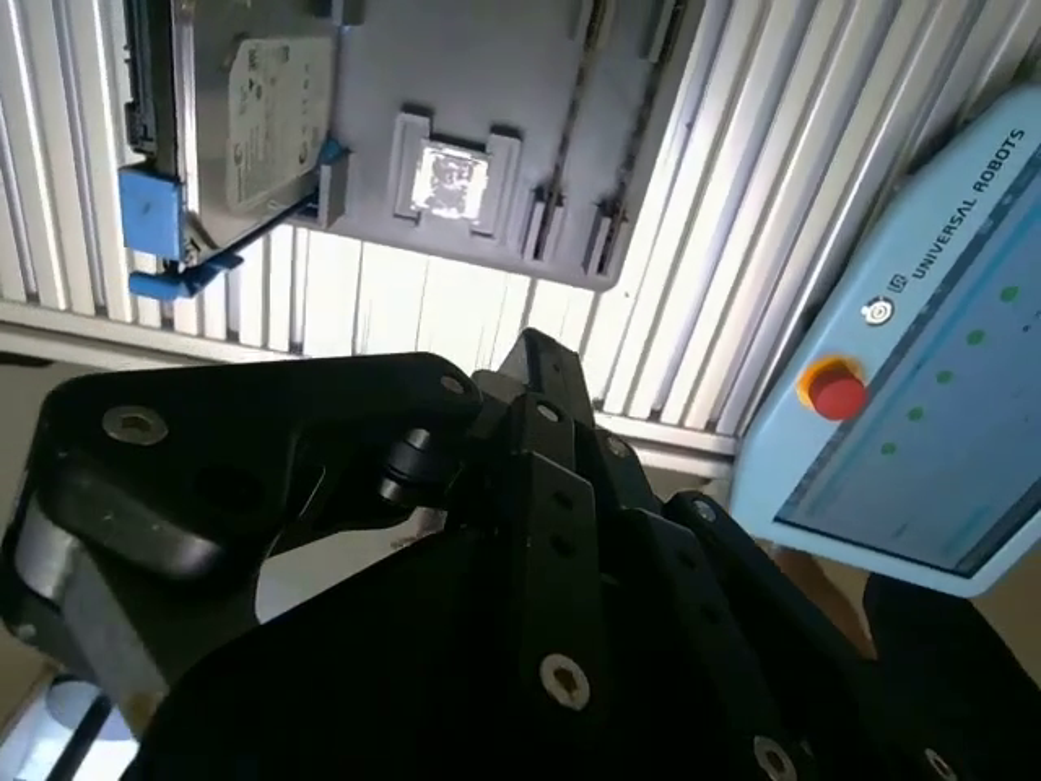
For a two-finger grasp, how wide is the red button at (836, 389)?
31 millimeters
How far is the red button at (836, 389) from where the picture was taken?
360 millimeters
